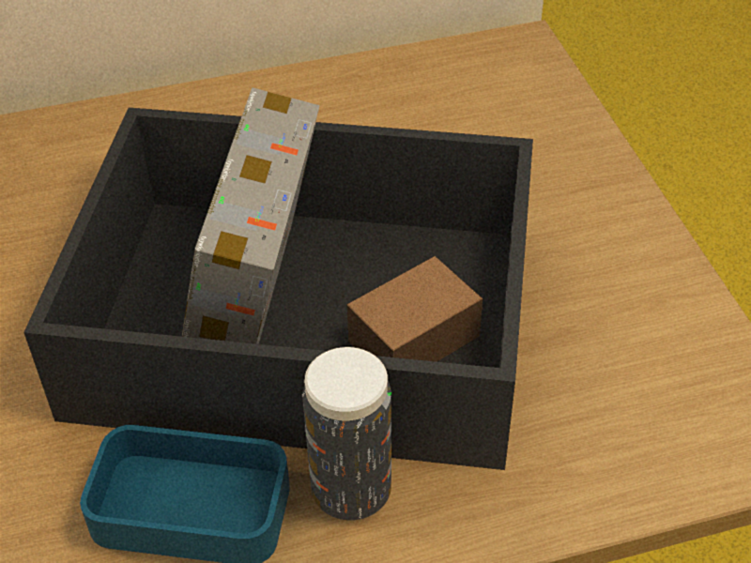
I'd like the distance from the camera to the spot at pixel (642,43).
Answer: Maybe 117.4 inches.
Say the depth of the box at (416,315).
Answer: The box at (416,315) sits about 41.0 inches away.
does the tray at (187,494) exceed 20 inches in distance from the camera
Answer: yes
